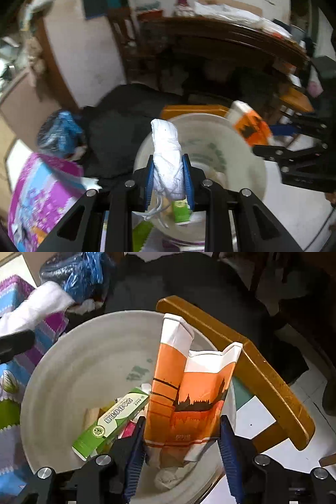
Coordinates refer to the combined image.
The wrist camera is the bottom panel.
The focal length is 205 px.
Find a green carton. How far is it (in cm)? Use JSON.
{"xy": [110, 425], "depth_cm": 31.1}
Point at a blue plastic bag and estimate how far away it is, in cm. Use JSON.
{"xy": [77, 273], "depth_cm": 78.0}
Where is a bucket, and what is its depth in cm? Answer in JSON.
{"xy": [57, 382], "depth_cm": 25.2}
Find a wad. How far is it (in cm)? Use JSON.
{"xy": [31, 309], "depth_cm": 12.6}
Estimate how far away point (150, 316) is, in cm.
25.6
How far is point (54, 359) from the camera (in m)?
0.233
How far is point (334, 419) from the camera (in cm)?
75.8
